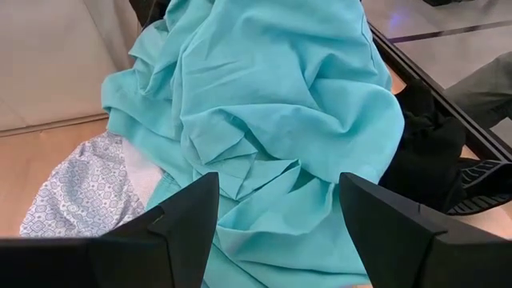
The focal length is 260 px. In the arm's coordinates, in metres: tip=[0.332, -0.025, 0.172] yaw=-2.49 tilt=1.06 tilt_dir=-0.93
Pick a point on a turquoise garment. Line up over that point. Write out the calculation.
Turquoise garment: pixel (272, 105)
Going straight down, the gripper lands at: (264, 270)
Gap right in the image ≈ 0.005 m
Gap up in the image ≈ 0.109 m
Image right, in the arm's axes = (cos(yaw), sin(yaw)) = (cos(-2.49), sin(-2.49)) = (-0.795, -0.606)
Image up, in the arm's axes = (-sin(yaw), cos(yaw)) = (0.606, -0.795)
Move = gap right × image right + gap up × image up = 0.005 × (-0.795, -0.606) + 0.109 × (0.606, -0.795) = (0.062, -0.090) m
Goal = tip + move = (0.332, -0.025) + (0.062, -0.090) = (0.394, -0.115) m
Length of the move = √(0.062² + (-0.090)²) = 0.109 m
Already lined up (within 0.02 m)? 0.109 ≥ 0.02, so no
